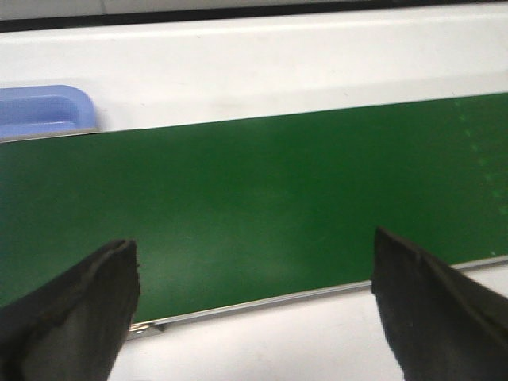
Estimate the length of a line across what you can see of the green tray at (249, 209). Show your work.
Actual span ~ 14.7 cm
Edges: (246, 119), (263, 298)
Apparent span = sqrt((263 - 246)**2 + (298 - 119)**2) = 180 px
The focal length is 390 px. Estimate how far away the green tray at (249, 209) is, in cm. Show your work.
Distance = focal length * actual span / apparent span = 390 * 14.7 / 180 = 31.9 cm
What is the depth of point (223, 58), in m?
0.444
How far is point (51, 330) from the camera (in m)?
0.068
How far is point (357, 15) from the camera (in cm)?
48.9
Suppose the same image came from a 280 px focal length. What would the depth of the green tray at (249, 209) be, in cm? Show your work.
Distance = focal length * actual span / apparent span = 280 * 14.7 / 180 = 22.9 cm
